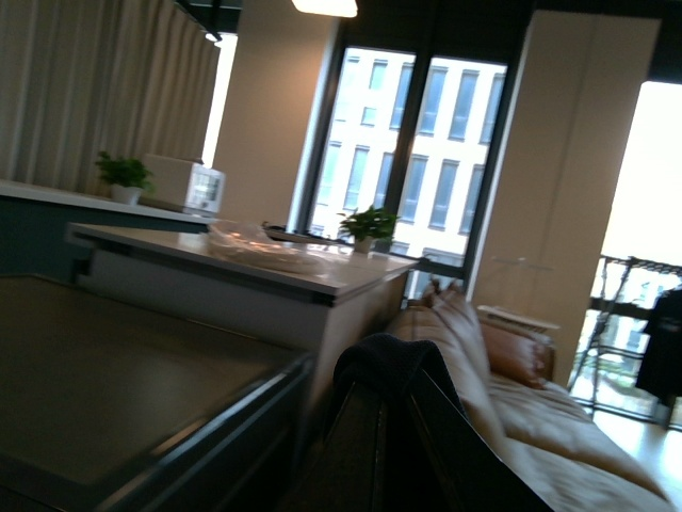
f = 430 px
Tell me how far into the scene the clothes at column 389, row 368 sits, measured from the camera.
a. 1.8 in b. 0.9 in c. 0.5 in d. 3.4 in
d

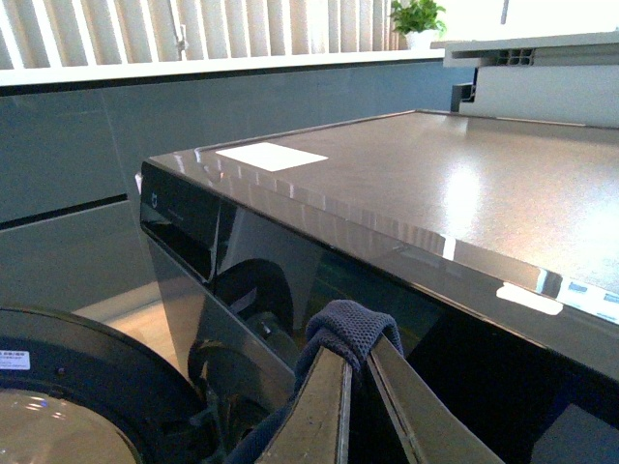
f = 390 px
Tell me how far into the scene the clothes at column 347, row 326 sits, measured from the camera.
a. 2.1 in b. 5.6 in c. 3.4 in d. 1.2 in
c

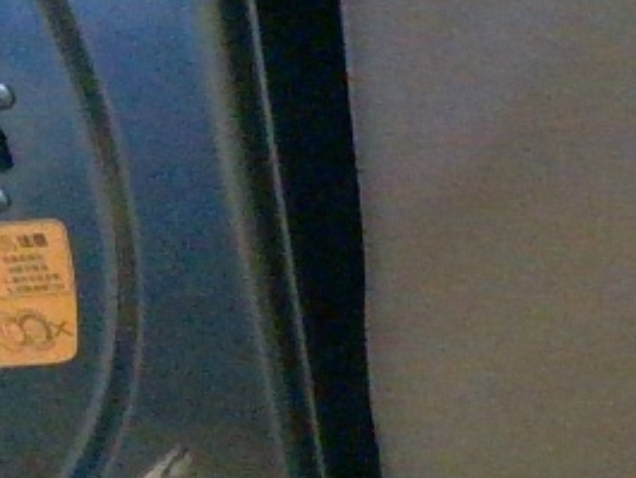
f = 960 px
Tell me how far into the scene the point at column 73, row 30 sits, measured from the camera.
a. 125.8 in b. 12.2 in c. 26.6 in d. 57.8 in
b

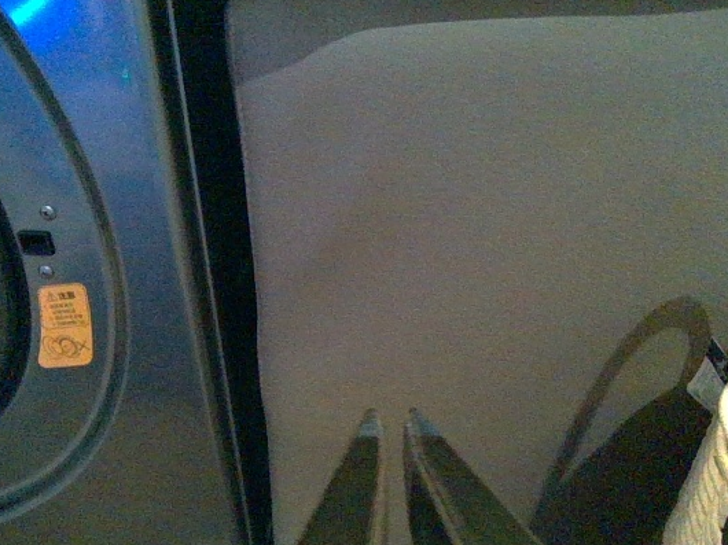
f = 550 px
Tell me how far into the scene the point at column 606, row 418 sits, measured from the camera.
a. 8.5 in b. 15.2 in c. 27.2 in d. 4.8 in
b

